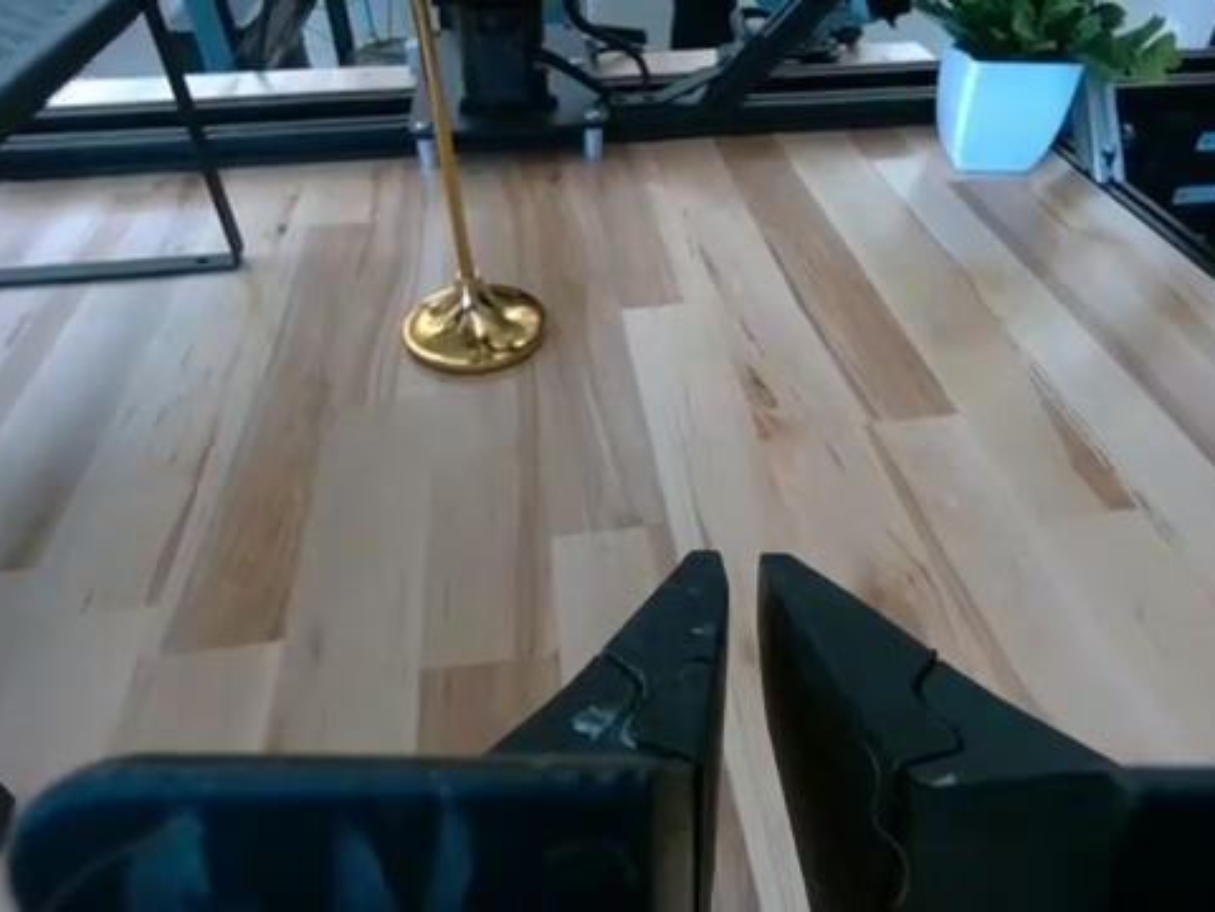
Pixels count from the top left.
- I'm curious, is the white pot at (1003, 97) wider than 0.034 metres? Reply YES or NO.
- YES.
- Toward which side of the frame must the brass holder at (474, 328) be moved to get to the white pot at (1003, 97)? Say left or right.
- Right.
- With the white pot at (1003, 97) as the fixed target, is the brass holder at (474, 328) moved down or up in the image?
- Up.
